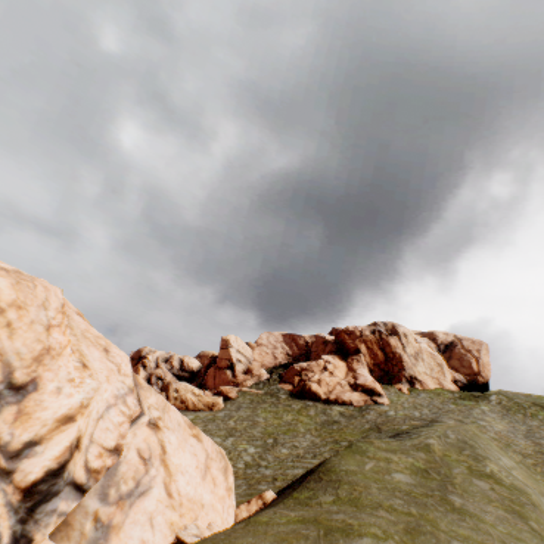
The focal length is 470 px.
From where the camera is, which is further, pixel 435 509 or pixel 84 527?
pixel 435 509

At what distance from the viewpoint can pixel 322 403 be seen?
5752 cm

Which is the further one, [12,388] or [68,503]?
[68,503]

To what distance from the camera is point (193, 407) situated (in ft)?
170

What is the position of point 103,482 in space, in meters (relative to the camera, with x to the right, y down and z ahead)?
(-5.06, 6.48, 13.83)

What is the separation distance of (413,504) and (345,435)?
27.7m

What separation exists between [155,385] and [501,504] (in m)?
49.5

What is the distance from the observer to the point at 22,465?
9775 millimetres

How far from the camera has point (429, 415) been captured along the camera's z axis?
51.5 metres

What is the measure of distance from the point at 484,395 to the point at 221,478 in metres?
52.6

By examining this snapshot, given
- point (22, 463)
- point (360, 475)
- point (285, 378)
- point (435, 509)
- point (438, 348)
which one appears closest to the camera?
point (22, 463)

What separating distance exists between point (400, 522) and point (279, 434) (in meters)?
31.1

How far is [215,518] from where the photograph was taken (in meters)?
18.4

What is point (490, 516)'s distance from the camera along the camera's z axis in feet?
61.8

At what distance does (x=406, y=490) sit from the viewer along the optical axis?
20.1 m

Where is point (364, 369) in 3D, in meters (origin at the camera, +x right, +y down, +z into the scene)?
(13.30, 14.27, 64.82)

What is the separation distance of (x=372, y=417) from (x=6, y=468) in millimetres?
47409

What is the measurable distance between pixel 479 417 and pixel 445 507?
38270mm

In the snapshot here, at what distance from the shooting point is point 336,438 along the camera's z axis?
4386 cm

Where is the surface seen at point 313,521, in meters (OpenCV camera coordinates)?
(1.46, 8.80, 15.38)

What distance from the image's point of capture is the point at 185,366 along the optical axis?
76.8m

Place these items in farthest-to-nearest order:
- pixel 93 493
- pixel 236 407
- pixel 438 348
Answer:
pixel 438 348 → pixel 236 407 → pixel 93 493

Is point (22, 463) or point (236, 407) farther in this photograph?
point (236, 407)
